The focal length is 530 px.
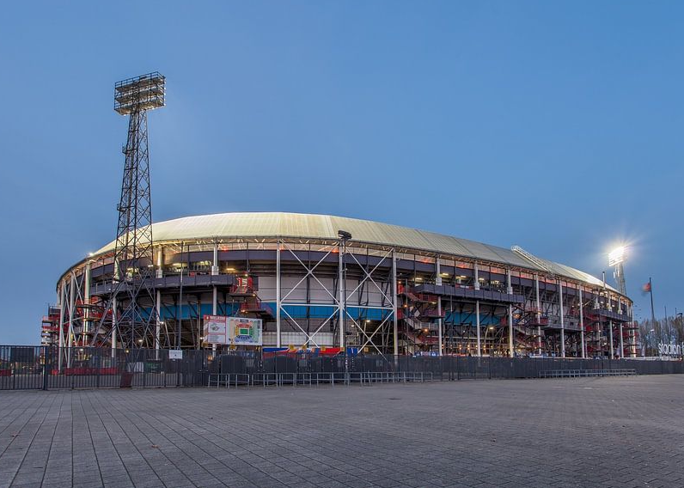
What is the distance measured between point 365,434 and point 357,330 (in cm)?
4634

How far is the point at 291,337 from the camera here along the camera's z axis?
55008 millimetres

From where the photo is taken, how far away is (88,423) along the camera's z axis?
1361 cm

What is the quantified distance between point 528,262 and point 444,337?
21.6 meters

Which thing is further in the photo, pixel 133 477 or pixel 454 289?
pixel 454 289

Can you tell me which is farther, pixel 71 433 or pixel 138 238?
pixel 138 238

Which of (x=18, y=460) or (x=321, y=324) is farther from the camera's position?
(x=321, y=324)

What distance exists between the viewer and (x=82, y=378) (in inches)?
1155

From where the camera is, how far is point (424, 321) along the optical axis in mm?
62404

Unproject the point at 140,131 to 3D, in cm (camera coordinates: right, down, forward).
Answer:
(-2324, -1292, 6095)

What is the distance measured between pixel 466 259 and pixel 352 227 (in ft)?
48.4

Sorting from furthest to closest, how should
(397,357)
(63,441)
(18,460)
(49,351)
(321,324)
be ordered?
1. (321,324)
2. (397,357)
3. (49,351)
4. (63,441)
5. (18,460)

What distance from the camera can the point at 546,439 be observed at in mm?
10922

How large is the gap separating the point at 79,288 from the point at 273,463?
64.0 m

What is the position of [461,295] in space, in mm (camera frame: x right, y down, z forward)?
(13984, 6124, 62386)

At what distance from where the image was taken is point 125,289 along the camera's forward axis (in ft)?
183

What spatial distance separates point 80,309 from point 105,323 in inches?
341

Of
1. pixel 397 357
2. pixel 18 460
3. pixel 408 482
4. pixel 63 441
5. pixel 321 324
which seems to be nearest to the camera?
pixel 408 482

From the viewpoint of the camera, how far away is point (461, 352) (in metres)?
66.8

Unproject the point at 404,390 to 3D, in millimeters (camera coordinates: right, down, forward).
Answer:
(3228, 7600, 27517)

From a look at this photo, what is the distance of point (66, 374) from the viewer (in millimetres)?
28911

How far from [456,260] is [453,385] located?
34.7 meters

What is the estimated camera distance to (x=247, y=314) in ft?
176
